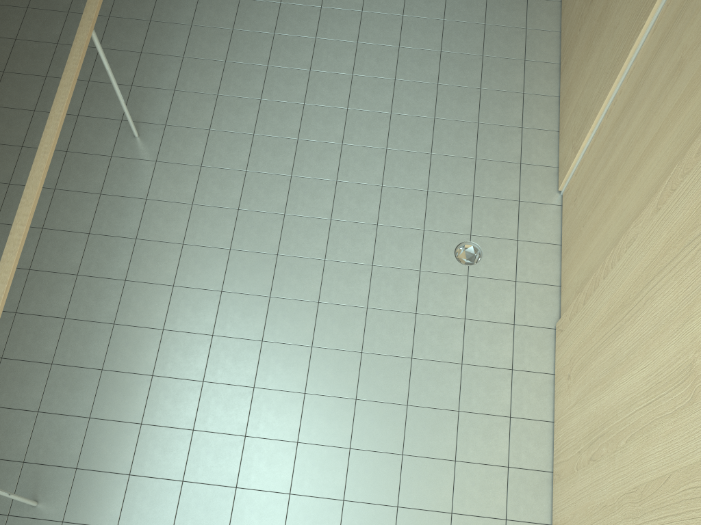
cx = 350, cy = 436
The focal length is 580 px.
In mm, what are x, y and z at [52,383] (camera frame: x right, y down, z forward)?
(-1865, -329, 3639)

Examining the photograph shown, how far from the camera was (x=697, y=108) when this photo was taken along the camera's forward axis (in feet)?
7.80

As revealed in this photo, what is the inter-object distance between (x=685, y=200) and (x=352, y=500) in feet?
7.19

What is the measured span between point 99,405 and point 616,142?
337cm

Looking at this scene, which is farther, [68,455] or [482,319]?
[482,319]

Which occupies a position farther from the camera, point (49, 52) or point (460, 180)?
point (49, 52)

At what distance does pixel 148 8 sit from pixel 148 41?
0.34 meters

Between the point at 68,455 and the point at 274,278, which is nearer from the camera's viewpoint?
the point at 68,455

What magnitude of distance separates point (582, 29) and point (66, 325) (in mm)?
3998

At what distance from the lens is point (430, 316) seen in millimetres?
3817

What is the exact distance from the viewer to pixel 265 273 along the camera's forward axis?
12.8 ft

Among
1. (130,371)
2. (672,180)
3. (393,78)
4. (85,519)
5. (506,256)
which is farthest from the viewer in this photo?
(393,78)

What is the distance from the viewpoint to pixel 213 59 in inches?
173

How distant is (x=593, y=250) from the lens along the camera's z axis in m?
3.36

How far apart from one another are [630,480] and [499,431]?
1140 millimetres

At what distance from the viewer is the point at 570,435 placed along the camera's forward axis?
10.8 feet

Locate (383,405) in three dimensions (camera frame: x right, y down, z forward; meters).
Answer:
(0.21, -0.19, 3.63)

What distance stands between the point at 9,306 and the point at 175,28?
2.56 m

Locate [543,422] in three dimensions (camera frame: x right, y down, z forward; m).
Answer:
(1.20, -0.09, 3.62)

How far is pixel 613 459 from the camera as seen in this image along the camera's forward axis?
2.71m

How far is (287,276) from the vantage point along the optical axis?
3.88 meters

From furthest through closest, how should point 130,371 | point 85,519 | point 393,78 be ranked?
point 393,78 → point 130,371 → point 85,519

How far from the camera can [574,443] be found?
3.22 metres
